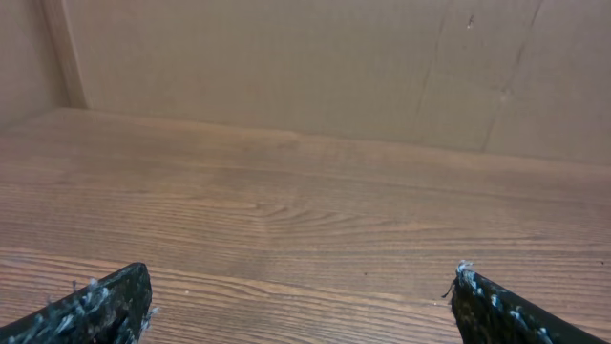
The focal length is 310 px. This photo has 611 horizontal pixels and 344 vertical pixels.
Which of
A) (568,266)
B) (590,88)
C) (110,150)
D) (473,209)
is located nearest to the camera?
(568,266)

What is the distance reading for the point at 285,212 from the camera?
1.304 ft

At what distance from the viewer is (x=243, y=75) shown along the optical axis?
0.58m

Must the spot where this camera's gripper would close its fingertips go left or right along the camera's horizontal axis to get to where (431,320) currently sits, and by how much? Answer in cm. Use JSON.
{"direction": "right", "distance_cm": 11.3}

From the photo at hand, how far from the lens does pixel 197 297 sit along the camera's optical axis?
0.28 m

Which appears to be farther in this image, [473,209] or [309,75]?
[309,75]

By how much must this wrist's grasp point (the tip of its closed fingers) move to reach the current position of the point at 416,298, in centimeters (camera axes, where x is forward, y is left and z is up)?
(20.1, -10.7, -8.7)

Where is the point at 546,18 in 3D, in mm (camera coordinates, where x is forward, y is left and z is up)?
(499, -390, 250)

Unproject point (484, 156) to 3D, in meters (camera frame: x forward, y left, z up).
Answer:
(0.590, -0.340, 0.031)

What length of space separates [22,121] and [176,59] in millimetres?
306

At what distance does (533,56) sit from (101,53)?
0.79 metres

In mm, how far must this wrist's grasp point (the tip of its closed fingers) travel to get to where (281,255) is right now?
245

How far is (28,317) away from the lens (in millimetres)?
61

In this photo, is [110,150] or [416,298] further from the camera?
[110,150]

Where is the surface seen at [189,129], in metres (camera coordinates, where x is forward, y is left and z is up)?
(0.595, 0.225, 0.083)

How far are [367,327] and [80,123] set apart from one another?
61.8cm

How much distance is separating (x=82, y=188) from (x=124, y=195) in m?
0.06

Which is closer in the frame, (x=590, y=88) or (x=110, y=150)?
(x=110, y=150)

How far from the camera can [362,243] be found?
358 millimetres

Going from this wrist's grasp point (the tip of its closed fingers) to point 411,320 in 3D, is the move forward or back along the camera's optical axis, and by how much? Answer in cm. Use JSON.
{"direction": "forward", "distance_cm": 18.0}

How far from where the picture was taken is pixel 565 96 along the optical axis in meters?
0.55

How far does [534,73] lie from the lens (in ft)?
1.77

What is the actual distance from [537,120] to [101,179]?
2.443ft

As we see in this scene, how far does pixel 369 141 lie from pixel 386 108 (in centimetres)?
7.0

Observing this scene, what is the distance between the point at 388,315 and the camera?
0.28m

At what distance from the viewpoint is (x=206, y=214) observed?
38.2cm

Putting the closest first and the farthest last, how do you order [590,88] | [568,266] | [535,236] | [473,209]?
[568,266] → [535,236] → [473,209] → [590,88]
